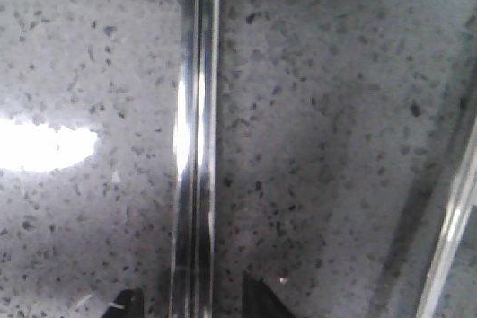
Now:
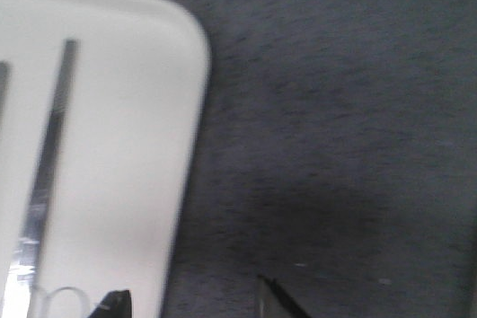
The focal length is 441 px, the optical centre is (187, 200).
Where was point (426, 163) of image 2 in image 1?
out of view
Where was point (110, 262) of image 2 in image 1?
out of view
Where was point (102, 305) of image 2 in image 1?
on the gripper
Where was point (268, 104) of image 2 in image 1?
out of view
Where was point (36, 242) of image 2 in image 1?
out of view
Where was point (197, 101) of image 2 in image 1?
out of view
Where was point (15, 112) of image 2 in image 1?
out of view
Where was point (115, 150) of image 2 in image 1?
out of view
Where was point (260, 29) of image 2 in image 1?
out of view
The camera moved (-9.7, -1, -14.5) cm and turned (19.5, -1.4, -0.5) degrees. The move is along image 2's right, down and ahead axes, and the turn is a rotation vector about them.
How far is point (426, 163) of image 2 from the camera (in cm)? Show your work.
Same point in image 1: out of view, so can't triangulate
Depth by eye ≈ 26.4 cm
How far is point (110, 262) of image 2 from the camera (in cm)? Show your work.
Same point in image 1: out of view, so can't triangulate
Depth by eye ≈ 24.8 cm
